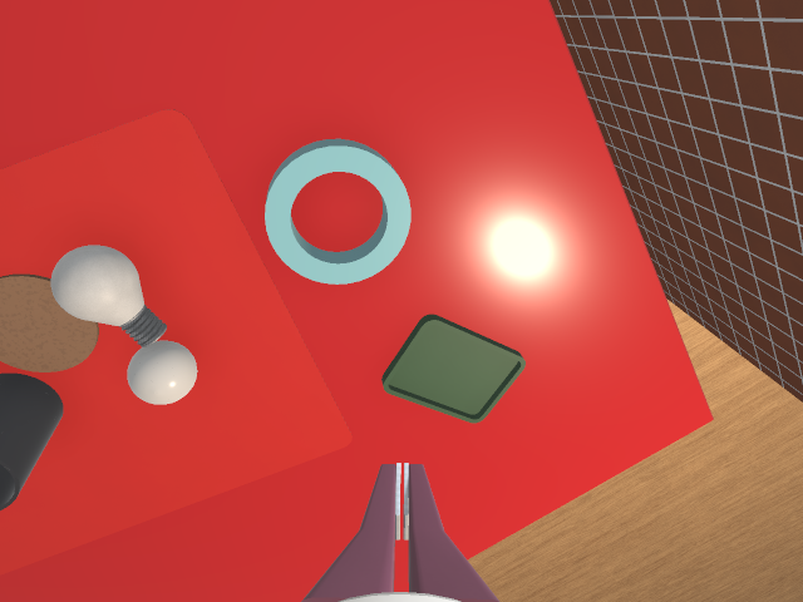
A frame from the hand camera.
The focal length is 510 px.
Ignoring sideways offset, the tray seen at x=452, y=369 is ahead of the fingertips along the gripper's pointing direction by 12.9 in.
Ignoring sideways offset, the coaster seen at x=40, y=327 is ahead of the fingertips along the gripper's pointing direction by 9.7 in.
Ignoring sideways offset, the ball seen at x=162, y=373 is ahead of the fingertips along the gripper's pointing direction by 8.9 in.
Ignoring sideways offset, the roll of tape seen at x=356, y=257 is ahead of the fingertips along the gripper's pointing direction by 10.9 in.
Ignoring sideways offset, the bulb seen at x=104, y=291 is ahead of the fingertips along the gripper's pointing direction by 8.2 in.
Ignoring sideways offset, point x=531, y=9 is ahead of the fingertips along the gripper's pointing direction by 11.8 in.
